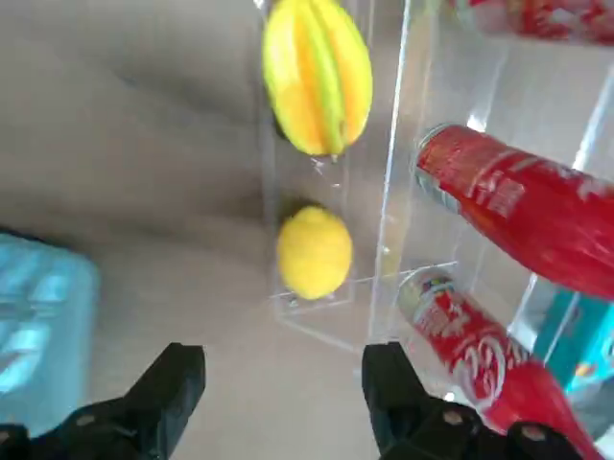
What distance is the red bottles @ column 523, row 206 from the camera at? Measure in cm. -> 17.4 centimeters.
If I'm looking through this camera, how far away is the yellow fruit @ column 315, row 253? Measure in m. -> 0.296 meters.
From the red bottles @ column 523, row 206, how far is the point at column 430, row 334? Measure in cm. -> 13.3 centimeters.
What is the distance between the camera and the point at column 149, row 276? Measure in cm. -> 32.6 centimeters.
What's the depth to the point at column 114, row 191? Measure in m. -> 0.282 meters.
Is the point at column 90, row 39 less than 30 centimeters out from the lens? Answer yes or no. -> Yes.
